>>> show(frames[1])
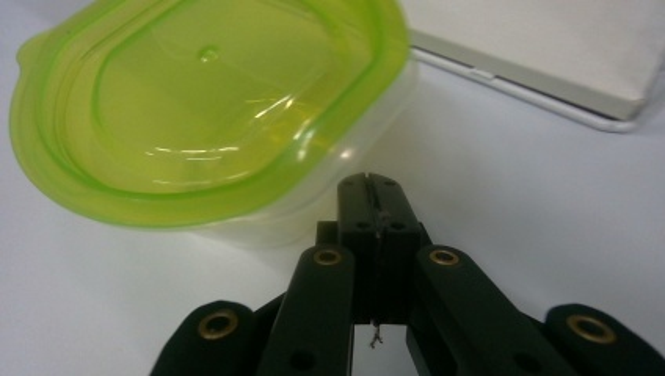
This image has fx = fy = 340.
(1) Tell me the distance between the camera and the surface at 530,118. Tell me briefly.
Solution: The depth of the surface at 530,118 is 141 mm.
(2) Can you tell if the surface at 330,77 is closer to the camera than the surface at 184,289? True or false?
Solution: False.
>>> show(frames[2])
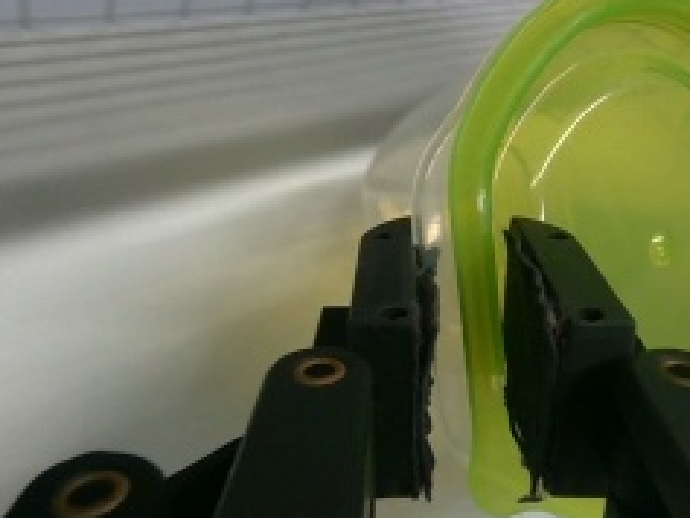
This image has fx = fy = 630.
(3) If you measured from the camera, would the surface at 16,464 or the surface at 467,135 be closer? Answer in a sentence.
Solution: Between the surface at 16,464 and the surface at 467,135, the one that comes first in depth is the surface at 467,135.
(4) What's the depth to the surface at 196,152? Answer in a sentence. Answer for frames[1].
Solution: From where the picture was taken, the surface at 196,152 is about 139 mm away.
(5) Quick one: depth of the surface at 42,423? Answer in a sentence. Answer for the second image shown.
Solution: The distance from the camera to the surface at 42,423 comes out to 133 mm.
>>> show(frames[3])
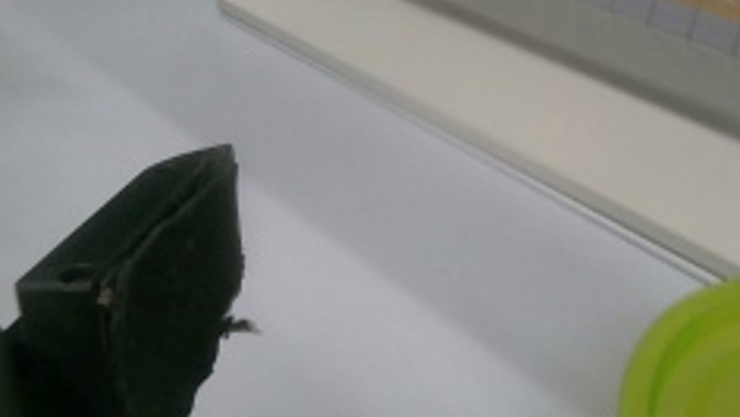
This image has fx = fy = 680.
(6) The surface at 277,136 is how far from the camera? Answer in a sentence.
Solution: The surface at 277,136 lies at roughly 336 mm from the camera.
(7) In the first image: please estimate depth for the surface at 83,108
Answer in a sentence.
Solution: Seen from the camera, the surface at 83,108 lies at a depth of 167 mm.
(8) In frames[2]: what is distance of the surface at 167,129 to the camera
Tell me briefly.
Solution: The camera depth at the surface at 167,129 is 193 mm.
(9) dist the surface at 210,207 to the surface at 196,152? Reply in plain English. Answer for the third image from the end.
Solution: Straight-line distance, the surface at 210,207 to the surface at 196,152: 31 mm.
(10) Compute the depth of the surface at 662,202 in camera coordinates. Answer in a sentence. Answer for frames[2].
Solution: The distance from the camera to the surface at 662,202 comes out to 135 mm.
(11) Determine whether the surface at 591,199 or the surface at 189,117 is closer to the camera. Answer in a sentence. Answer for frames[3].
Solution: Comparing the surface at 591,199 and the surface at 189,117, the smaller distance from the camera belongs to the surface at 591,199.
